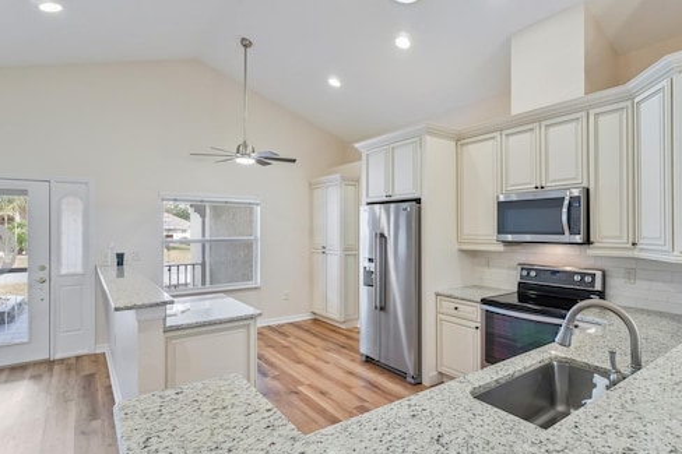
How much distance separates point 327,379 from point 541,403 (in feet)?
8.80

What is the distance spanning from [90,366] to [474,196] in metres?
4.30

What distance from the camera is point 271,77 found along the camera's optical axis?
17.5 feet

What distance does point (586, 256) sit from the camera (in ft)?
9.93

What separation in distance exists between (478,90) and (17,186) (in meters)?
4.95

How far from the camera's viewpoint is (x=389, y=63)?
13.7ft

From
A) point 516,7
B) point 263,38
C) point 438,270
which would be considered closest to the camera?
point 516,7

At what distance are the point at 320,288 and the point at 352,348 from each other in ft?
4.88

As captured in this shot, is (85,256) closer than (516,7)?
No

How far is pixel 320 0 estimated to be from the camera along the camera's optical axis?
12.1 feet

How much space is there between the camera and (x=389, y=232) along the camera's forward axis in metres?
3.86

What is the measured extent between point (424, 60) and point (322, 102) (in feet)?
6.40

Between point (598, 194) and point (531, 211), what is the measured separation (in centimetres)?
51

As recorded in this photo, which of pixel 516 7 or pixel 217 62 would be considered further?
pixel 217 62

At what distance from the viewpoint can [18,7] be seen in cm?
329

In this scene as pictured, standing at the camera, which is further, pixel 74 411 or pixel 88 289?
pixel 88 289

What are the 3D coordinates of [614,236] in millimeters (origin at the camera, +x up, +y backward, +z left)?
(-67, -2616, -1908)

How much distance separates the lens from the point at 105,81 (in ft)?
16.2

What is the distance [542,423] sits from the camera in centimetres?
145

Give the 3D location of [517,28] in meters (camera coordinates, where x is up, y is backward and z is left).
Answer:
(1.66, -3.19, -1.49)

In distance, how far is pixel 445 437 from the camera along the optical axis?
0.87 metres

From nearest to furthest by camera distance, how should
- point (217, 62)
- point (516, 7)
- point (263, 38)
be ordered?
point (516, 7) < point (263, 38) < point (217, 62)

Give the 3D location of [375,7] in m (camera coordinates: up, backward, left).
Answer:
(1.95, -3.51, -0.32)
